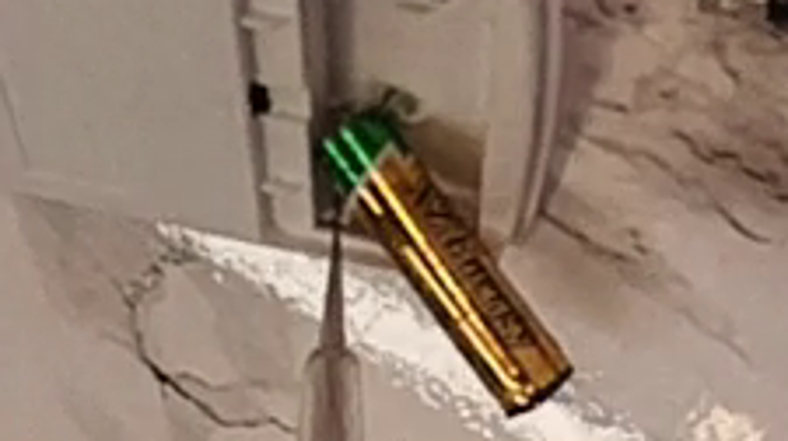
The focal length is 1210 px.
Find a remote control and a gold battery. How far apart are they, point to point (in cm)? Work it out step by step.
Remote control: pixel (43, 22), depth ≈ 14.4 cm
Gold battery: pixel (453, 257), depth ≈ 14.5 cm
Difference across the image ≈ 5.7 cm
Depth difference = 14.5 - 14.4 = 0.1 cm
Total distance = sqrt(difference across the image^2 + depth difference^2) = sqrt(5.7^2 + 0.1^2) = 5.7 cm
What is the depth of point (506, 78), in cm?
13.3
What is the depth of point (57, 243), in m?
0.204
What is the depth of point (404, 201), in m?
0.147
